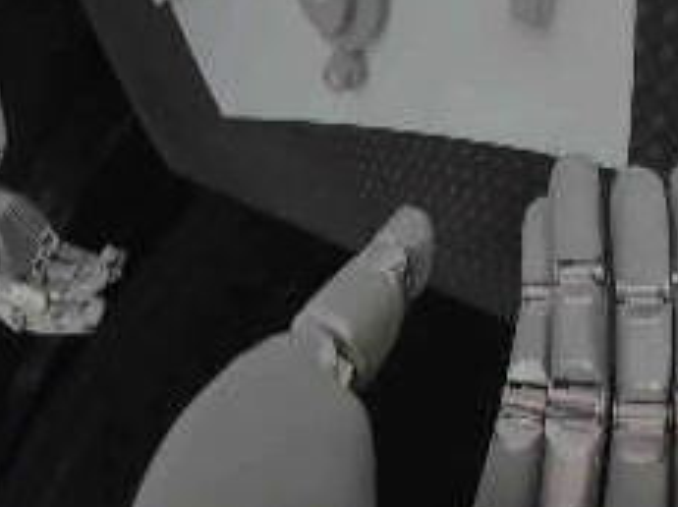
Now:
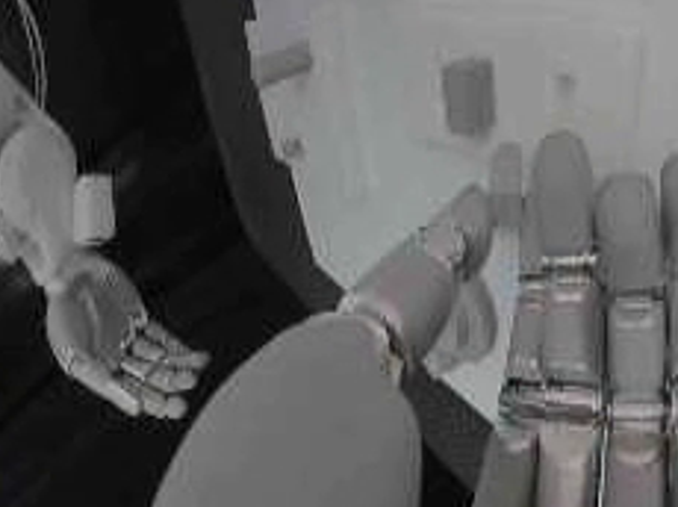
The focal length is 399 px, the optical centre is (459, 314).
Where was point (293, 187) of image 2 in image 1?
[185, 40]
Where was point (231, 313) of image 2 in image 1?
[183, 282]
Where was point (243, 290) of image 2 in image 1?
[190, 256]
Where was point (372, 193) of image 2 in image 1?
out of view
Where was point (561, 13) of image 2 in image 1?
out of view
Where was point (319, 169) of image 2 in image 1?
out of view
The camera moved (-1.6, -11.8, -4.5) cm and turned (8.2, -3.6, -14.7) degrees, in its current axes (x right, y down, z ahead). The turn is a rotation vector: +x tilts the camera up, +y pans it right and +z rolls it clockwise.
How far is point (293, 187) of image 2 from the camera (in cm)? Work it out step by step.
In image 1: (185, 40)
Lens distortion: too large to triangulate
Depth ≈ 38.5 cm
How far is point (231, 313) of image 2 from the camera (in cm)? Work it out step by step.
In image 1: (183, 282)
Lens distortion: too large to triangulate
Depth ≈ 106.9 cm
